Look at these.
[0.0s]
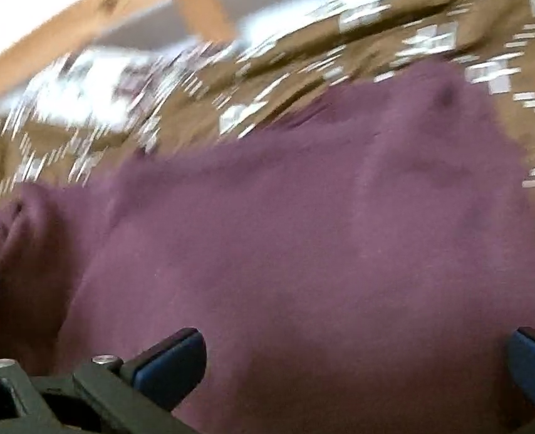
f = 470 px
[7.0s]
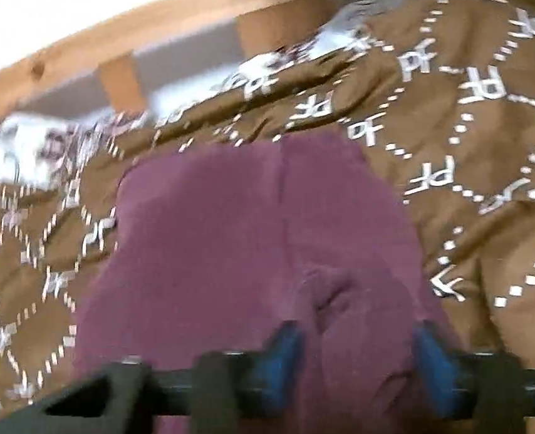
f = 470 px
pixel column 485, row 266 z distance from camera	0.211 meters
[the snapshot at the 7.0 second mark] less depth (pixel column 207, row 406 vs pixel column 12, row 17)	Pixel column 207, row 406
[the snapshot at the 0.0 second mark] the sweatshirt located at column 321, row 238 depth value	0.263 meters
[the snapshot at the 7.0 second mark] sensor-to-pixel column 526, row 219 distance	0.203 meters
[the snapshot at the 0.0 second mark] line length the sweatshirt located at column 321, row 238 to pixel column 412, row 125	0.086 meters
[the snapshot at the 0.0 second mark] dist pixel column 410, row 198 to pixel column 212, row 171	0.150 meters
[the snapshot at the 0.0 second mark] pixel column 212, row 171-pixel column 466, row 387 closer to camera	Pixel column 466, row 387
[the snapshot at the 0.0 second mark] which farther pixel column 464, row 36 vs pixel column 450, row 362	Pixel column 464, row 36
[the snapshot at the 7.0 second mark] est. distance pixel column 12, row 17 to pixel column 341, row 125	0.537 meters
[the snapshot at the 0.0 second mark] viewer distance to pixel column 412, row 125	0.263 meters
